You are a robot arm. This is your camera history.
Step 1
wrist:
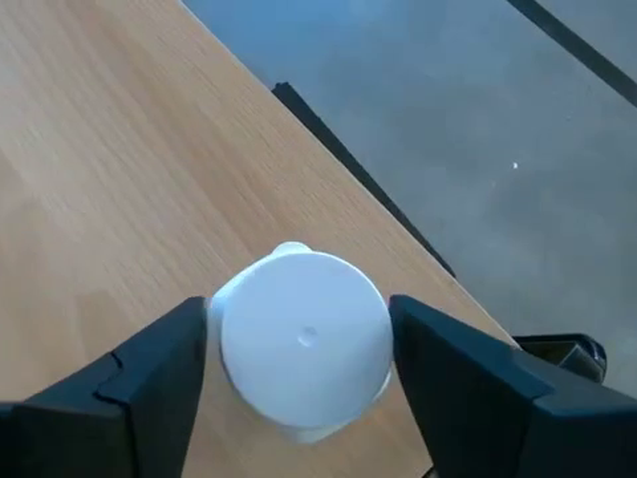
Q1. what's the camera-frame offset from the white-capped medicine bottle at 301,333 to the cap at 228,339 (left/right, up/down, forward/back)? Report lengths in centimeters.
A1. left 1.6 cm, down 0.1 cm and back 0.0 cm

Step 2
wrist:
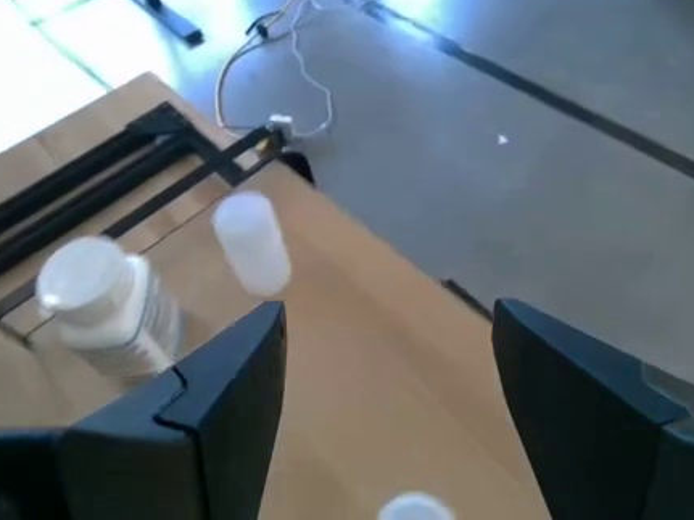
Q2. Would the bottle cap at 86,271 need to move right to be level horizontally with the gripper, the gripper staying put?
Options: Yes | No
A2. Yes

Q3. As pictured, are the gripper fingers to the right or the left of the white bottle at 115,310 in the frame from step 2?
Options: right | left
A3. right

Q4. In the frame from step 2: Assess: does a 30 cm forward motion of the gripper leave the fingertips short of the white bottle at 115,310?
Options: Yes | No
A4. No

